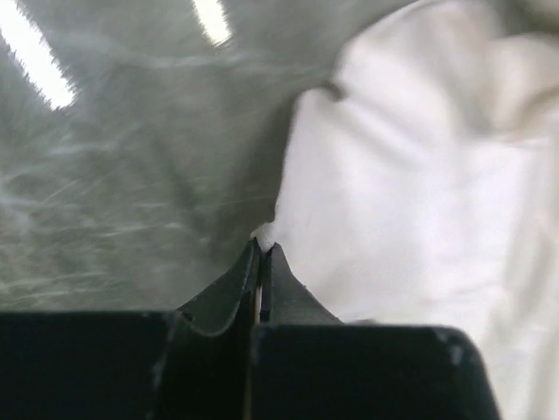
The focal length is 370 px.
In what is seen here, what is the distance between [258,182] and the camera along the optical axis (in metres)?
0.196

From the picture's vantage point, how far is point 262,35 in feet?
0.548

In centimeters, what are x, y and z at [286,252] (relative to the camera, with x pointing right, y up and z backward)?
(0.4, -2.5, -21.8)

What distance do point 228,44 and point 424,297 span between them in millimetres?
214

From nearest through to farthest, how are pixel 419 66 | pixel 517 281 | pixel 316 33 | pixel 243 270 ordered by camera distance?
pixel 243 270, pixel 316 33, pixel 419 66, pixel 517 281

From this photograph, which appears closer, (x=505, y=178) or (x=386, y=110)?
(x=386, y=110)

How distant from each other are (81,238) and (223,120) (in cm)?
8.9

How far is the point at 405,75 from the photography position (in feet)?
0.640

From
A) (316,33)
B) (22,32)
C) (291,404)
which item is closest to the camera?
(291,404)

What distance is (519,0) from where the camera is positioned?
202 millimetres

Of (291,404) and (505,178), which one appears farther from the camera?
(505,178)

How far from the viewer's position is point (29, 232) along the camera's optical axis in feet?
0.553

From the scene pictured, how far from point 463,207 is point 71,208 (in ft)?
0.765

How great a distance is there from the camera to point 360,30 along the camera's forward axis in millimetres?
181

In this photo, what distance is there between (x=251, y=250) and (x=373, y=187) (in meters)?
0.113

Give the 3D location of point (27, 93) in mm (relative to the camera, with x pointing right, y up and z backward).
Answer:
(-102, 47, -147)

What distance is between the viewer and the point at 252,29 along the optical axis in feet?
0.540

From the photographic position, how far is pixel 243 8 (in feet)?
0.526

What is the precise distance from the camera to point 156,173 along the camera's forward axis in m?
0.176

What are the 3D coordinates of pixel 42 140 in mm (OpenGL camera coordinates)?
(-101, 30, -155)

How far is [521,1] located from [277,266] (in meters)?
0.210

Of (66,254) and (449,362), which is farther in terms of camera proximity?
(66,254)

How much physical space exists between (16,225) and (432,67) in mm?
221
